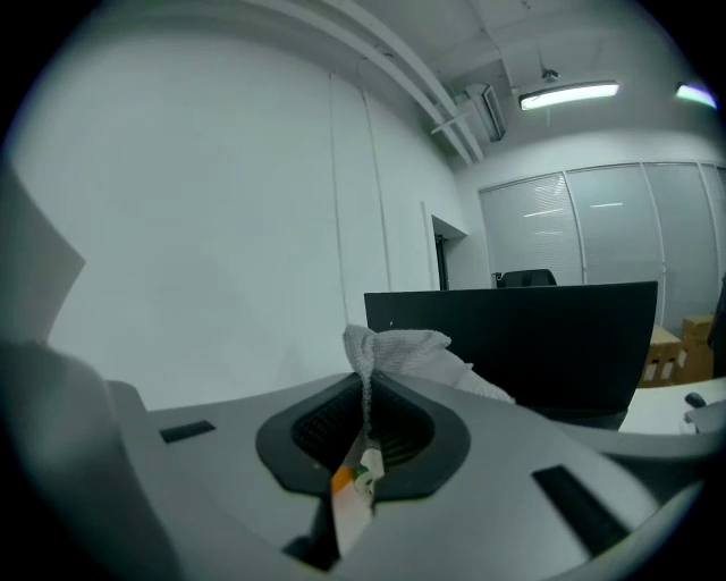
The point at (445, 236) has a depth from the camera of 213.6 cm.
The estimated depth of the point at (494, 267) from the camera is 196.9 cm.
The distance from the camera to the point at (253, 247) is 53.0 cm.
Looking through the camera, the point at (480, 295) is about 26.4 cm away.
